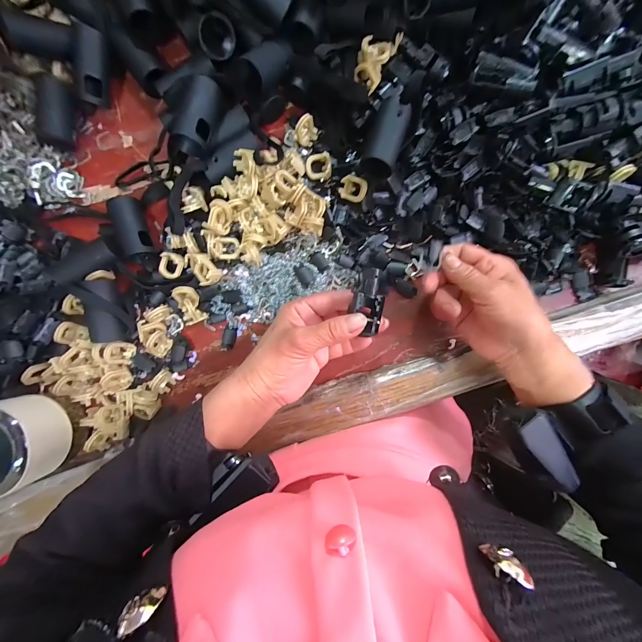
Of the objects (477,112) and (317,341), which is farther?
(477,112)

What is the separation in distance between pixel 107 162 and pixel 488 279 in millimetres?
400

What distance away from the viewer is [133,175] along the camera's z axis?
1.031 feet

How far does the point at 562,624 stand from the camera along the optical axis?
0.115 metres

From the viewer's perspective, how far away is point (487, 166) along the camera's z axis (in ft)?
0.887

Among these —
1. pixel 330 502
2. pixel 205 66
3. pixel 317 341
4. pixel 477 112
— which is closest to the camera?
pixel 330 502

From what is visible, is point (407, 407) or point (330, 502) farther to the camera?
point (407, 407)

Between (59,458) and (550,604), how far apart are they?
37.1 cm

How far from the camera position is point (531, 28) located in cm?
24.5

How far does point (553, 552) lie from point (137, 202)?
16.43 inches

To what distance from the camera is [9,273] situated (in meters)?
0.289

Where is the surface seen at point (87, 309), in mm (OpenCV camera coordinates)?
(-223, -11, 277)

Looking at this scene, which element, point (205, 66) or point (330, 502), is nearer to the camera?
point (330, 502)

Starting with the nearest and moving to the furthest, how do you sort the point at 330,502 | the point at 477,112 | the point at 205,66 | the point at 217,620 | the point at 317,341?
the point at 217,620 < the point at 330,502 < the point at 317,341 < the point at 477,112 < the point at 205,66

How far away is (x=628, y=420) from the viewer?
21.0cm

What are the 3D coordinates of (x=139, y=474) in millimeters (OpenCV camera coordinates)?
(-126, 107, 202)

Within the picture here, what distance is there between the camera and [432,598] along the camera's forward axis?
0.388ft

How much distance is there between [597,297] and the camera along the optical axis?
11.82 inches

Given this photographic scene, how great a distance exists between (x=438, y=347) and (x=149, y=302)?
30.8 centimetres

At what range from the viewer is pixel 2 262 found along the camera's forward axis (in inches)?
11.25

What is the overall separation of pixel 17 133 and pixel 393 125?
378mm

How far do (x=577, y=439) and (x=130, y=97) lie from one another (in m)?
0.535

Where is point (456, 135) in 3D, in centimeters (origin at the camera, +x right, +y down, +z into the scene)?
(12.3, -16.9, 26.5)
